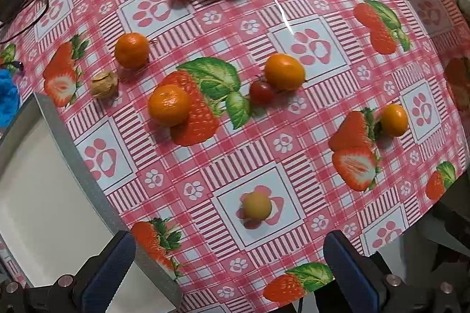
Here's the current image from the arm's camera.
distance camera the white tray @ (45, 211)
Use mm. approx. 210 mm
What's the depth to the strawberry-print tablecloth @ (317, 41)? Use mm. approx. 194 mm
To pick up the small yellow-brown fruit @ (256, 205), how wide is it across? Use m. approx. 0.027 m
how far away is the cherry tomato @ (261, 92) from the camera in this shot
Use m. approx. 0.183 m
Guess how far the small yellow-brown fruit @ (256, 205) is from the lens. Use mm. approx. 195 mm
